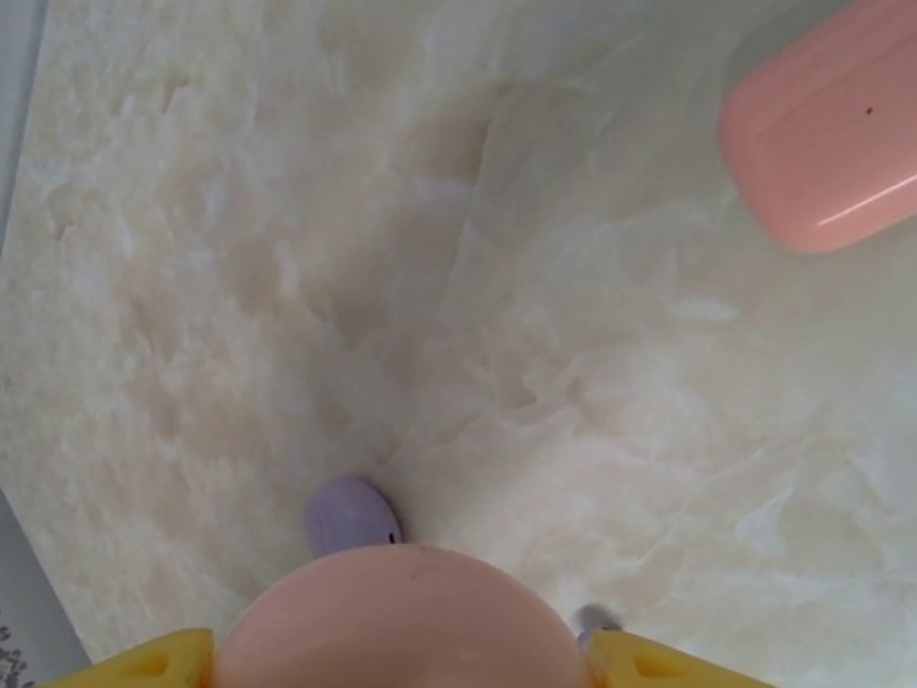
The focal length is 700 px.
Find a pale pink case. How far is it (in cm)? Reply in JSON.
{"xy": [846, 136], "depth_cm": 14.2}
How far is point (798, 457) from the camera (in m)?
0.185
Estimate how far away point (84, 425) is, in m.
0.497
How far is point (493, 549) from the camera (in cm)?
26.7
